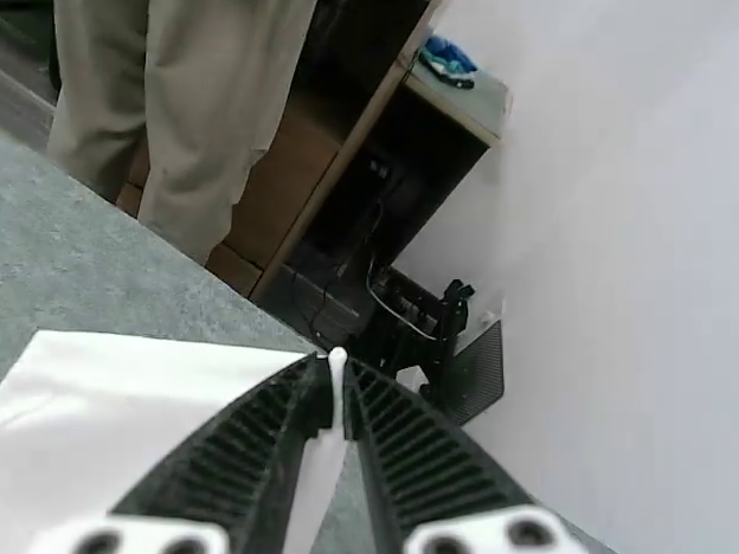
Q: Is the white wall at pixel (x=608, y=232) nearer to the camera than pixel (x=378, y=145), or the other way round?
(A) the white wall at pixel (x=608, y=232) (B) pixel (x=378, y=145)
A: A
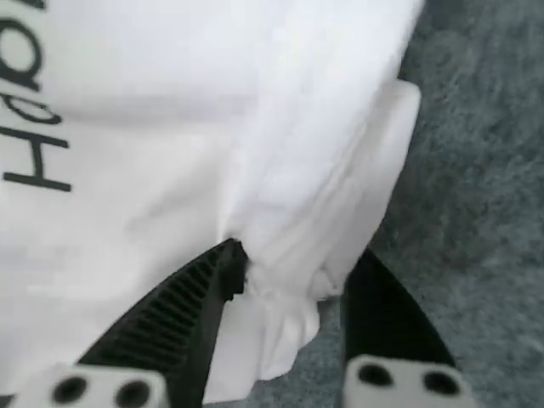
Q: Is pixel (x=40, y=301) nearer to the camera than the white shirt at pixel (x=153, y=144), or the other way round?
(A) the white shirt at pixel (x=153, y=144) (B) pixel (x=40, y=301)
A: A
